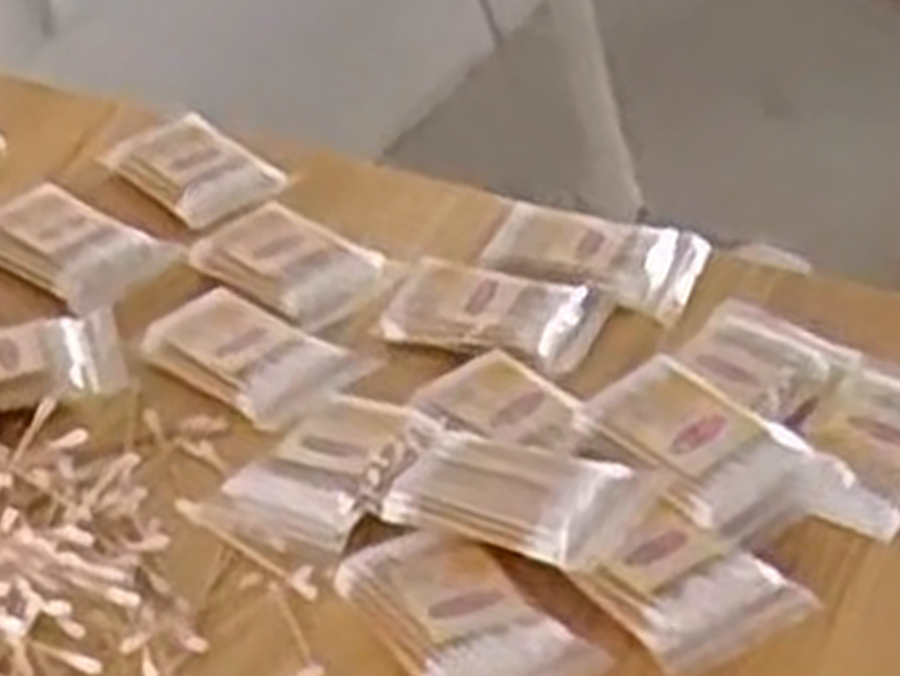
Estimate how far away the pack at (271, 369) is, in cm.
84.6
